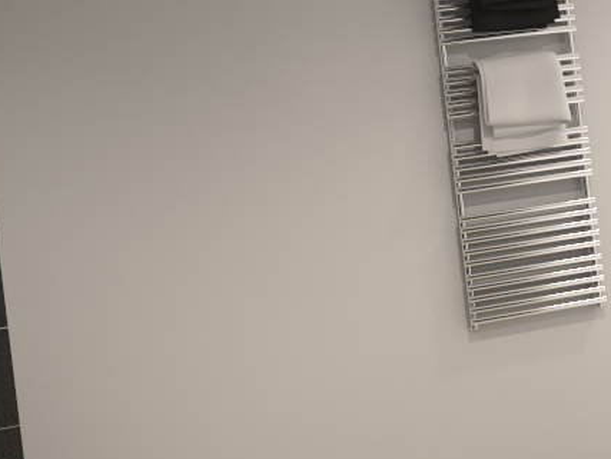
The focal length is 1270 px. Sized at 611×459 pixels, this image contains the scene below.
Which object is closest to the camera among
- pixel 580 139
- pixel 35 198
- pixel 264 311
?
pixel 35 198

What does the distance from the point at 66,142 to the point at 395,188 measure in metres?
1.02

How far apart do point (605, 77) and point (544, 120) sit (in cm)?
33

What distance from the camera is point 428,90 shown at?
155 inches

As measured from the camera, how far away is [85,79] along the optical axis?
360 centimetres

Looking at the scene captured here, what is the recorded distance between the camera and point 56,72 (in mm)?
3576

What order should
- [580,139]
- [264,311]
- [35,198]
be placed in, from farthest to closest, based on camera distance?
[580,139] → [264,311] → [35,198]

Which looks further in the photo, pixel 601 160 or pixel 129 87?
pixel 601 160

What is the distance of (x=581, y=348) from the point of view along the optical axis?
13.6 ft

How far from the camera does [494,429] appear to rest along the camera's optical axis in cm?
407

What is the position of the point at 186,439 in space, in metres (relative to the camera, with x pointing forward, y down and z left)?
(3.76, 0.61, 0.35)

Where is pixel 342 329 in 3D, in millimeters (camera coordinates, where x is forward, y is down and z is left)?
(3897, 302, -112)

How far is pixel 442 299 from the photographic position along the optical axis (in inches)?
157

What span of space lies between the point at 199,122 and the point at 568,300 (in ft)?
4.40

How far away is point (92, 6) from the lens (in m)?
3.59

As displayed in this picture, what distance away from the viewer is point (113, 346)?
3.68 meters

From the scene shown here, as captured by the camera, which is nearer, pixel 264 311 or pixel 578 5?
pixel 264 311

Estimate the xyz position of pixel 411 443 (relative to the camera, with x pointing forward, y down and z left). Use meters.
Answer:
(3.99, 0.66, -0.32)

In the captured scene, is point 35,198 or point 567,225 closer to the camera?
point 35,198

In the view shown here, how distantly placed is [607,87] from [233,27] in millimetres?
1264

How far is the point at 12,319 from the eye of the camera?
3583 mm

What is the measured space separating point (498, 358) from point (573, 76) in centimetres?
92

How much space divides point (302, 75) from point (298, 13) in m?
0.19
